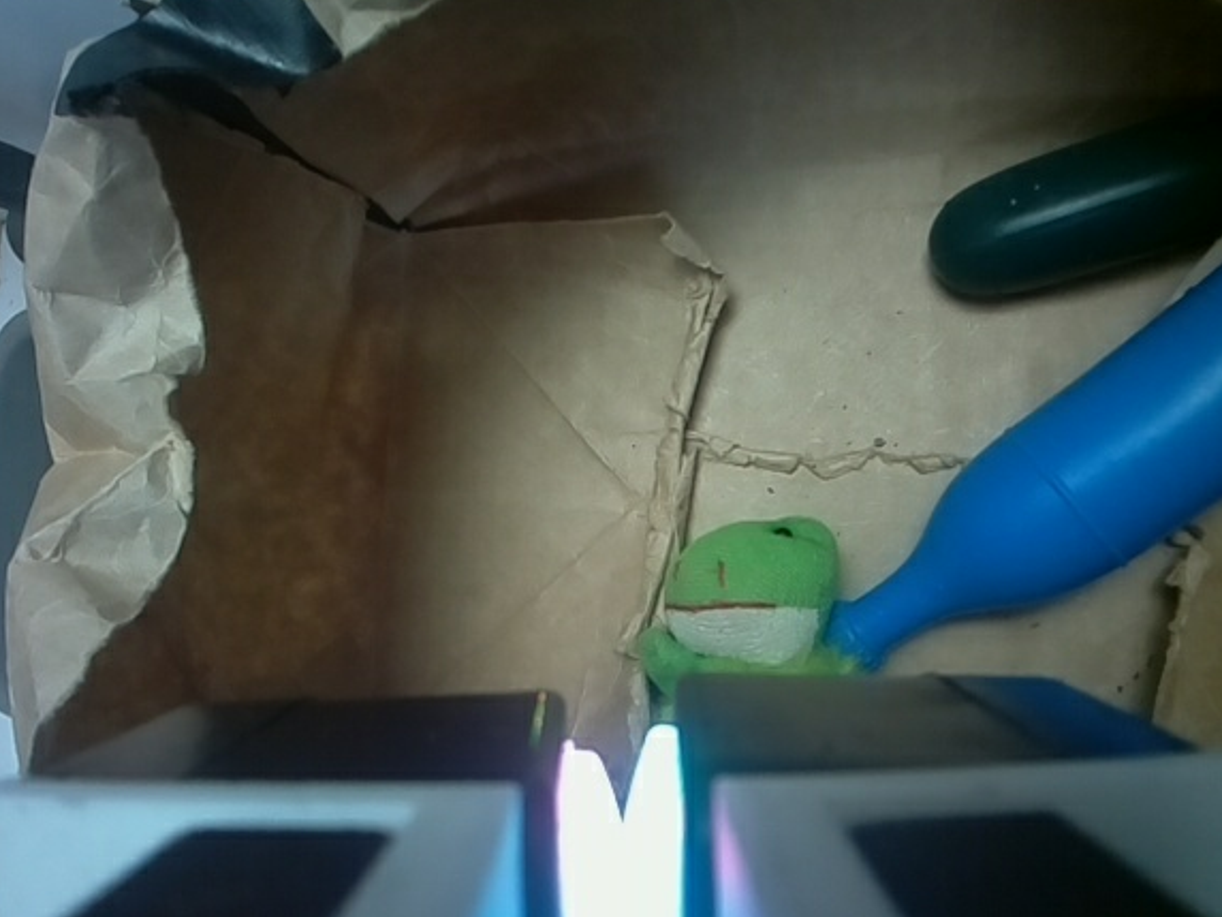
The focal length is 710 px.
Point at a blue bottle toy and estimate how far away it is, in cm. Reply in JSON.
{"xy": [1197, 400], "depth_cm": 11.1}
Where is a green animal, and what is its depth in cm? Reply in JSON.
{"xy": [750, 588], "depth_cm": 13.9}
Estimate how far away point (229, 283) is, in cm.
14.8
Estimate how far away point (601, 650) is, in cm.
17.8
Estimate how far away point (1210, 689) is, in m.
0.131
